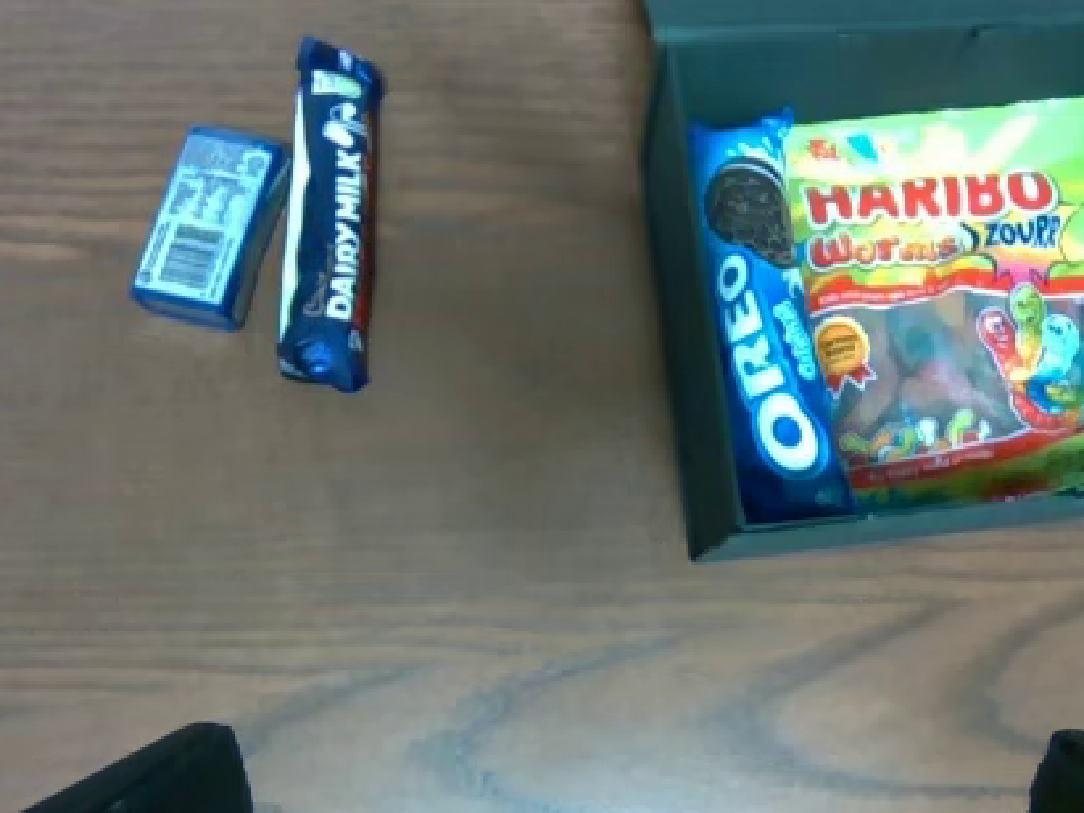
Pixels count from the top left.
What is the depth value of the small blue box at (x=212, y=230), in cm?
around 33.7 cm
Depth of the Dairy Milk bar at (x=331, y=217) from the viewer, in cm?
around 33.9 cm
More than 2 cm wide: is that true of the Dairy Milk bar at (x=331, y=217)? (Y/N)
Y
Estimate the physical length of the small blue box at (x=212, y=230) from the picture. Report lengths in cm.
around 8.1 cm
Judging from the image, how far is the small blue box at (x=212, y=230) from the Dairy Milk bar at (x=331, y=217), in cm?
around 4.7 cm
